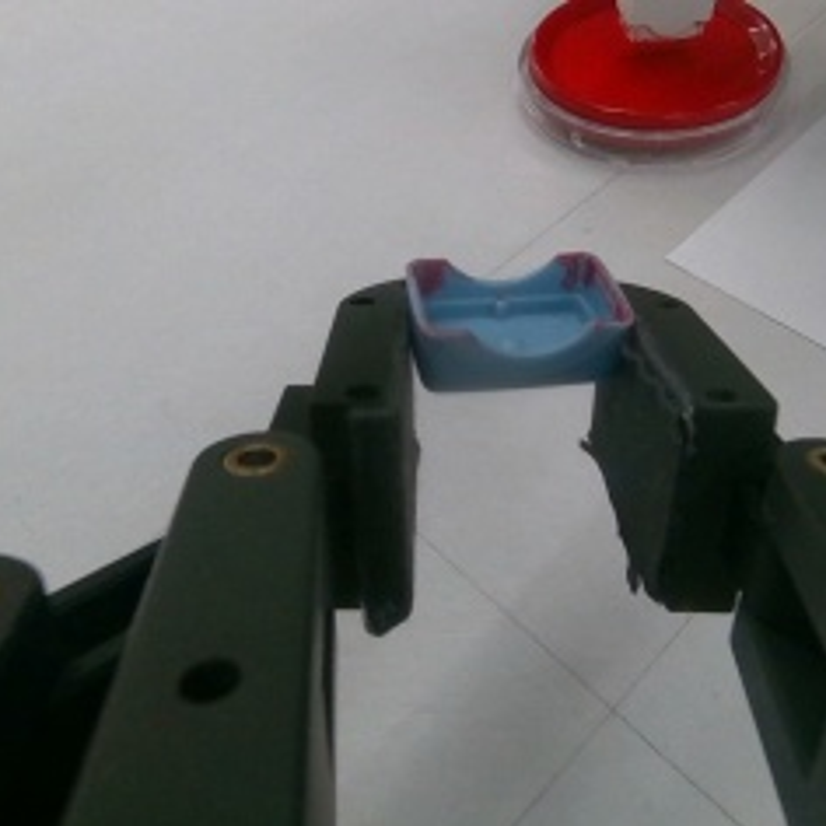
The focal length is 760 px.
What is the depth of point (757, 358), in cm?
17.9
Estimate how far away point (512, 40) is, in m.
0.27
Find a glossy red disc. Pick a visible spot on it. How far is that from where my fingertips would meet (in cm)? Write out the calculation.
Where the fingertips would meet: at (488, 387), depth ≈ 10.8 cm
Glossy red disc: at (649, 85), depth ≈ 22.2 cm
Forward = object depth − fingertip depth = 22.2 − 10.8 = 11.4 cm
Right of the fingertips ≈ 5.2 cm
Down from the fingertips ≈ -9.4 cm
Total distance = √(forward² + right² + down²) = √(11.4² + 5.2² + (-9.4)²) = 15.7 cm
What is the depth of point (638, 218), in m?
0.21
